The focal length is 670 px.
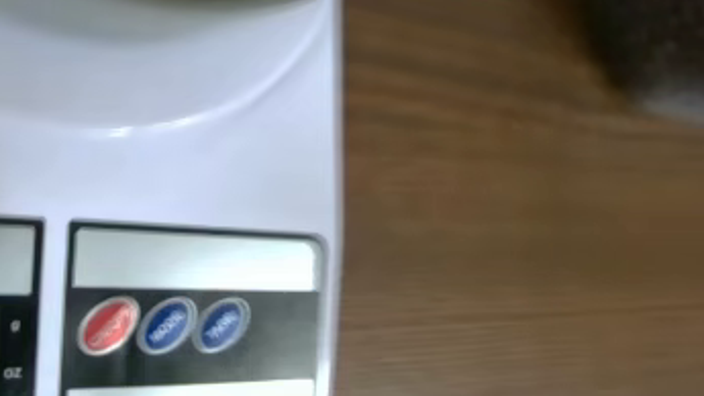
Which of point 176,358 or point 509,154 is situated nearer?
point 176,358

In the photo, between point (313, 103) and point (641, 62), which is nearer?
point (313, 103)

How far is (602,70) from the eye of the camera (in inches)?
11.66

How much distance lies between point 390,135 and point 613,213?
4.39 inches

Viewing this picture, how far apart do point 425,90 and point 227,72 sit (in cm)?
9.8

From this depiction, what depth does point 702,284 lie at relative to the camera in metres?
0.312

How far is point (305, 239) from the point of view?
0.588 ft

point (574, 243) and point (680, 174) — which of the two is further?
point (680, 174)

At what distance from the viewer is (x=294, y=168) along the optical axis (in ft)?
0.588

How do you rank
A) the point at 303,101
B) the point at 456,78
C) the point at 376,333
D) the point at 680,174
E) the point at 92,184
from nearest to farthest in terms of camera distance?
1. the point at 92,184
2. the point at 303,101
3. the point at 376,333
4. the point at 456,78
5. the point at 680,174

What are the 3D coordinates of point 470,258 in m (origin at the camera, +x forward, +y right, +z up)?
(0.240, 0.040, -0.021)

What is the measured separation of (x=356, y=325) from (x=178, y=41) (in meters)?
0.106

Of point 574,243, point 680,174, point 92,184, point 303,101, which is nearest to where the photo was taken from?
point 92,184

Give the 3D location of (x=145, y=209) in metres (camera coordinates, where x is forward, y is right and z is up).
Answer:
(0.155, -0.050, -0.003)

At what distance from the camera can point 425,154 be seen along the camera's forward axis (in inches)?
9.29

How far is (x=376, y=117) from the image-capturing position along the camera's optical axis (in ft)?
0.744

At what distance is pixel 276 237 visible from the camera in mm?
174

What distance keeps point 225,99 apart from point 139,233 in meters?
0.040

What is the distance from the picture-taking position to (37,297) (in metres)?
0.140

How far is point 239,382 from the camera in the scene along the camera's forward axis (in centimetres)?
16.6

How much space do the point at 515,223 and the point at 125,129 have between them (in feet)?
0.508

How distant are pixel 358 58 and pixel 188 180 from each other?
8.8cm

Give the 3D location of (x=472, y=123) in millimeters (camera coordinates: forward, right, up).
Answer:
(250, 42, 26)
